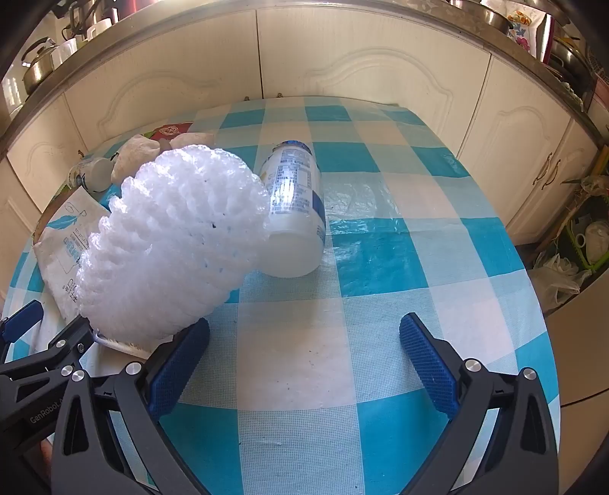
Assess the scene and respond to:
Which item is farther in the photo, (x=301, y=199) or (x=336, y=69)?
(x=336, y=69)

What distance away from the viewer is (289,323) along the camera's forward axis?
11.2 cm

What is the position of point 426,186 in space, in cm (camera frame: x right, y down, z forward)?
(10.5, -5.8, 17.9)

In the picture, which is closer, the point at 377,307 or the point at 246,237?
the point at 246,237

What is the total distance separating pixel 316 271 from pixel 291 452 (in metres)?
0.10

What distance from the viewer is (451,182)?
18.5 centimetres

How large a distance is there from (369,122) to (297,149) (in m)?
0.17

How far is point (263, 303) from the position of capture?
4.64 inches

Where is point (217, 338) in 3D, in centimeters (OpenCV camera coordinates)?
(-4.4, 4.3, 10.6)

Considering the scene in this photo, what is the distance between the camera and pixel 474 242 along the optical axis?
0.14 meters

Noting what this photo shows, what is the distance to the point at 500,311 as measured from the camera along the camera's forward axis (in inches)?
4.32

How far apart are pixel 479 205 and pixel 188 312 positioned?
0.23 m

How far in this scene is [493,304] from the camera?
113mm

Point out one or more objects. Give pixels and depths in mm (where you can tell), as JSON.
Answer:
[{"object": "smooth plastic bottle", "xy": [297, 213], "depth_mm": 104}, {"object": "white foam net sleeve", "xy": [175, 244]}, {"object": "glossy plastic tablecloth", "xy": [381, 248], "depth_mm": 139}]

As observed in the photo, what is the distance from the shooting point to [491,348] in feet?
0.32

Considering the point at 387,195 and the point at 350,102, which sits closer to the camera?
the point at 387,195

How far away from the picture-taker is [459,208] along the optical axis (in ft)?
0.54

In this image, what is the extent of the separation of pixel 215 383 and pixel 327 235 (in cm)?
10.5
